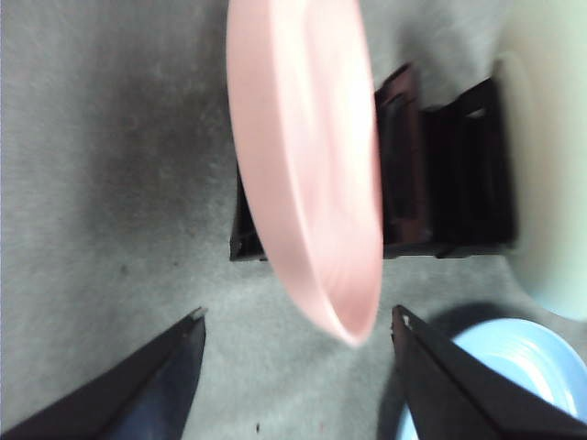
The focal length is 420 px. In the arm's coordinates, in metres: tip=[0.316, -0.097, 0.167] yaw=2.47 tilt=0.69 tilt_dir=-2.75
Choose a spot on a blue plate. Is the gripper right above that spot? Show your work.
Blue plate: at (518, 348)
Where the gripper would land: (214, 321)
Offset right in the picture ≈ 0.237 m
Offset up in the picture ≈ -0.022 m
Picture right, in the arm's axes = (cos(yaw), sin(yaw)) = (cos(2.47), sin(2.47)) = (-0.783, 0.622)
Picture up, in the arm's axes = (-sin(yaw), cos(yaw)) = (-0.622, -0.783)
Move = offset right * picture right + offset up * picture up = 0.237 * (-0.783, 0.622) + (-0.022) * (-0.622, -0.783) = (-0.172, 0.165) m
New position = tip + move = (0.316, -0.097) + (-0.172, 0.165) = (0.144, 0.068) m
Length of the move = sqrt((-0.172)^2 + 0.165^2) = 0.238 m
Lined up (within 0.02 m)? 0.238 >= 0.02, so no
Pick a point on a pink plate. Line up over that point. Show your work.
Pink plate: at (288, 176)
Where the gripper would land: (214, 321)
Offset right in the picture ≈ -0.007 m (measured in the arm's xy plane; from this camera angle, the point appears right of the landing spot)
Offset up in the picture ≈ 0.042 m
Picture right, in the arm's axes = (cos(yaw), sin(yaw)) = (cos(2.47), sin(2.47)) = (-0.783, 0.622)
Picture up, in the arm's axes = (-sin(yaw), cos(yaw)) = (-0.622, -0.783)
Move = offset right * picture right + offset up * picture up = -0.007 * (-0.783, 0.622) + 0.042 * (-0.622, -0.783) = (-0.021, -0.037) m
New position = tip + move = (0.316, -0.097) + (-0.021, -0.037) = (0.295, -0.134) m
Length of the move = sqrt((-0.021)^2 + (-0.037)^2) = 0.043 m
Already lined up (within 0.02 m)? 0.043 >= 0.02, so no
